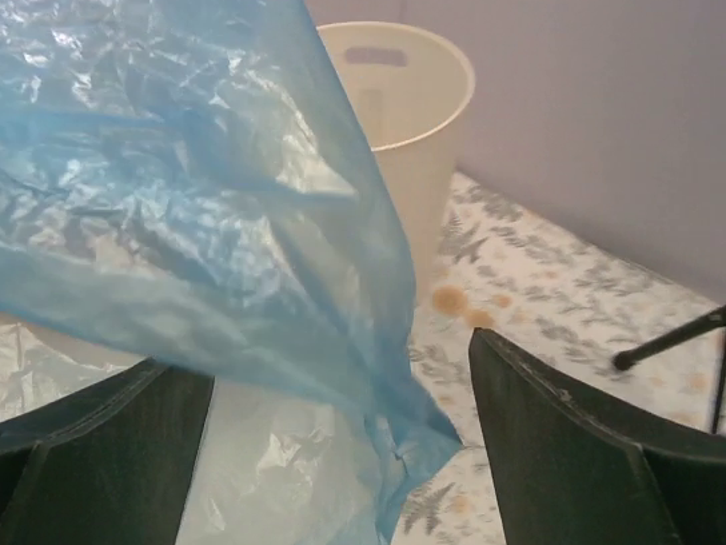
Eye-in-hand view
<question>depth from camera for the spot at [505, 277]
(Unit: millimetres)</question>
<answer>Roughly 602 mm from the viewpoint.</answer>
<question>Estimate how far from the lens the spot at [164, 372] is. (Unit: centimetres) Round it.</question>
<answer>About 11 cm.</answer>
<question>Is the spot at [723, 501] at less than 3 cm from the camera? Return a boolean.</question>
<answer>False</answer>
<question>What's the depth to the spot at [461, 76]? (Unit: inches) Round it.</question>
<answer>I'd say 17 in.</answer>
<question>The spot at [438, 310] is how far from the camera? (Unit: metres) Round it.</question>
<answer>0.58 m from the camera.</answer>
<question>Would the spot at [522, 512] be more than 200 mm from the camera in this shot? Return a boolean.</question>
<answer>False</answer>
